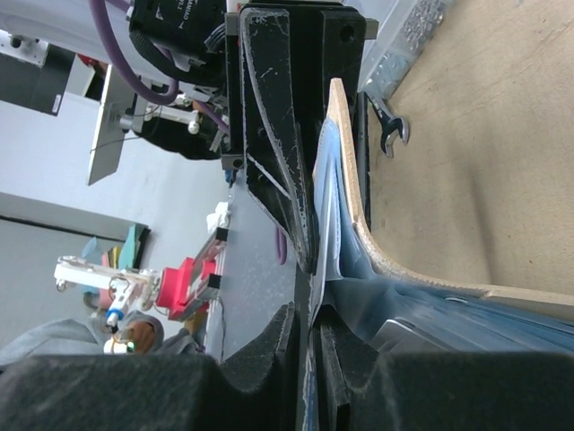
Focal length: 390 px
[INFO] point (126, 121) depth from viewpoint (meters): 1.3
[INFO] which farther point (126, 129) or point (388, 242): point (126, 129)
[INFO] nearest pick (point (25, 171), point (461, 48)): point (461, 48)
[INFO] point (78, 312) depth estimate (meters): 2.7
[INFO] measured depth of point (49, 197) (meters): 2.8
